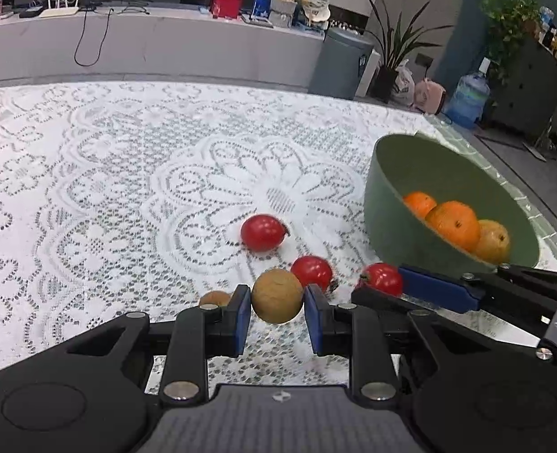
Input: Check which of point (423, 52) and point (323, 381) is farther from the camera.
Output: Point (423, 52).
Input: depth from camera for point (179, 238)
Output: Approx. 26.8 cm.
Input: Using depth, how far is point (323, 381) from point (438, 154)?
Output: Approx. 28.8 cm.
